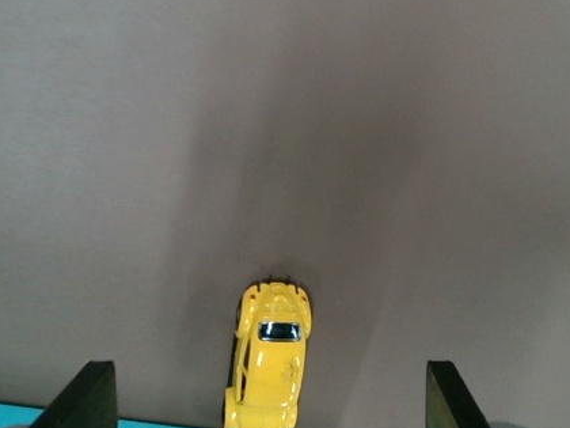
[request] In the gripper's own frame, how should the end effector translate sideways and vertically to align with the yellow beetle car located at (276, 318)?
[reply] Move 7 mm to the left and 37 mm down.
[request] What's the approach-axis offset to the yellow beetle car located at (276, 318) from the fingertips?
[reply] Still 144 mm.
